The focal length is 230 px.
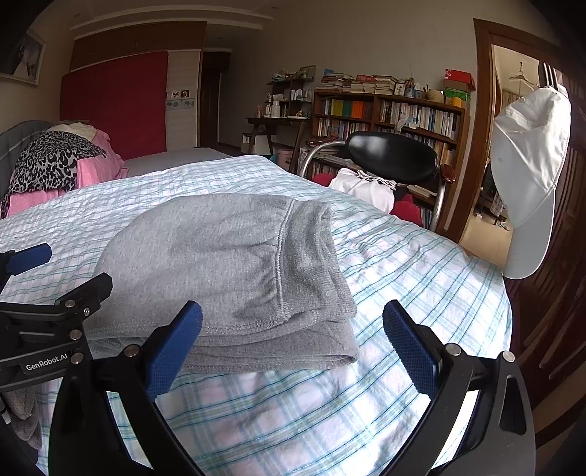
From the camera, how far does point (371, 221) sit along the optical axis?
37.6cm

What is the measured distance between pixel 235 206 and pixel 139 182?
0.49 m

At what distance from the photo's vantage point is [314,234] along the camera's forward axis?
20.1 cm

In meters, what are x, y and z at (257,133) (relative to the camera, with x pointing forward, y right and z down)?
(3.313, -0.524, -1.709)

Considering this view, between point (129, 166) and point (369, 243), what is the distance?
228.3cm

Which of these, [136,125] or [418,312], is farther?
[136,125]

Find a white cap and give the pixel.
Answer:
(527, 175)

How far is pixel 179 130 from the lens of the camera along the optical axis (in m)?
3.11

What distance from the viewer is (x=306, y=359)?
0.15 metres

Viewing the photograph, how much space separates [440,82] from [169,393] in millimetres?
2158

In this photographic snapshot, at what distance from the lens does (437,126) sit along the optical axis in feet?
4.25

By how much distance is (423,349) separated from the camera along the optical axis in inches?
2.51

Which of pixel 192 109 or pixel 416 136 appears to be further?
pixel 192 109

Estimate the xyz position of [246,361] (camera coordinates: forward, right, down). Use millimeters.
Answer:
(142, -31, 87)

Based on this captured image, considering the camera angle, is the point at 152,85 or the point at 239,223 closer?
the point at 239,223

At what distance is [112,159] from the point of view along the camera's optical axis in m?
1.25

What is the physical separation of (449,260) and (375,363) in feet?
0.61

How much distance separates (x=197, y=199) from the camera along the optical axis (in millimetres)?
257
